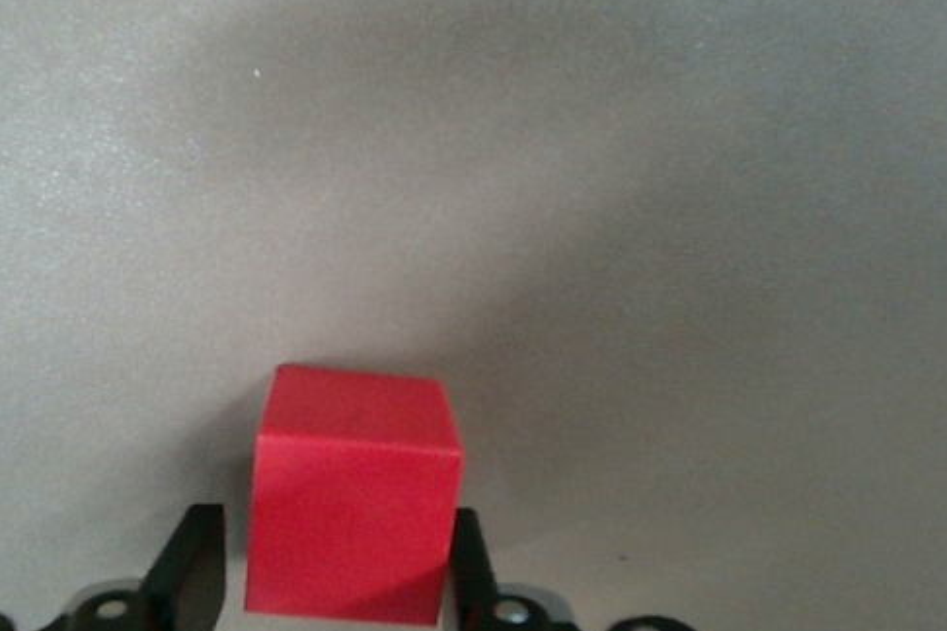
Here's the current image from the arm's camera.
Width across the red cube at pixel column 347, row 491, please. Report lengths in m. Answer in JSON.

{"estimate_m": 0.036}

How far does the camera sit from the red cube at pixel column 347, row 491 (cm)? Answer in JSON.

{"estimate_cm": 13.0}

